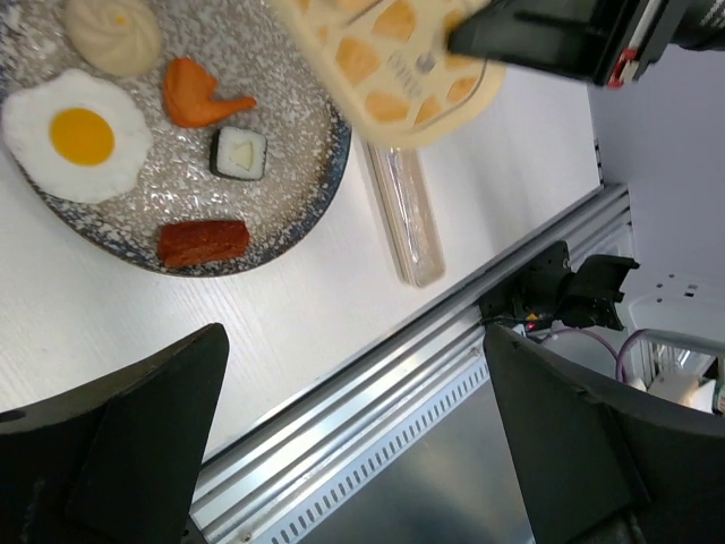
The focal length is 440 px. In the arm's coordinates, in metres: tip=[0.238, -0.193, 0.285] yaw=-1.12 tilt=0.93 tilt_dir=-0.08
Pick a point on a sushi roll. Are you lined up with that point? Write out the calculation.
Sushi roll: pixel (238, 158)
Where the gripper would land if lowered straight down: (184, 272)
Offset right in the picture ~ 0.042 m
Offset up in the picture ~ 0.093 m
Picture right, in the arm's axes = (cos(yaw), sin(yaw)) = (cos(-1.12), sin(-1.12)) = (0.436, -0.900)
Picture up, in the arm's axes = (-sin(yaw), cos(yaw)) = (0.900, 0.436)
Move = offset right * picture right + offset up * picture up = 0.042 * (0.436, -0.900) + 0.093 * (0.900, 0.436) = (0.102, 0.003) m
New position = tip + move = (0.238, -0.193) + (0.102, 0.003) = (0.340, -0.190) m
Length of the move = sqrt(0.102**2 + 0.003**2) = 0.102 m
Lined up (within 0.02 m)? 0.102 >= 0.02, so no
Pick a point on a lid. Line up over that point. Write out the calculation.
Lid: pixel (378, 53)
Where the gripper would land if lowered straight down: (184, 272)
Offset right in the picture ~ 0.071 m
Offset up in the picture ~ 0.136 m
Picture right, in the arm's axes = (cos(yaw), sin(yaw)) = (cos(-1.12), sin(-1.12)) = (0.436, -0.900)
Picture up, in the arm's axes = (-sin(yaw), cos(yaw)) = (0.900, 0.436)
Move = offset right * picture right + offset up * picture up = 0.071 * (0.436, -0.900) + 0.136 * (0.900, 0.436) = (0.153, -0.005) m
New position = tip + move = (0.238, -0.193) + (0.153, -0.005) = (0.391, -0.198) m
Length of the move = sqrt(0.153**2 + (-0.005)**2) = 0.153 m
Lined up before moving (within 0.02 m)? 0.153 >= 0.02, so no
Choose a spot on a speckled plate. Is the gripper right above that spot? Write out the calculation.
Speckled plate: pixel (232, 36)
Where the gripper would land if lowered straight down: (184, 272)
Offset right in the picture ~ 0.044 m
Offset up in the picture ~ 0.197 m
Picture right, in the arm's axes = (cos(yaw), sin(yaw)) = (cos(-1.12), sin(-1.12)) = (0.436, -0.900)
Picture up, in the arm's axes = (-sin(yaw), cos(yaw)) = (0.900, 0.436)
Move = offset right * picture right + offset up * picture up = 0.044 * (0.436, -0.900) + 0.197 * (0.900, 0.436) = (0.196, 0.046) m
New position = tip + move = (0.238, -0.193) + (0.196, 0.046) = (0.434, -0.147) m
Length of the move = sqrt(0.196**2 + 0.046**2) = 0.201 m
Lined up (within 0.02 m)? 0.201 >= 0.02, so no
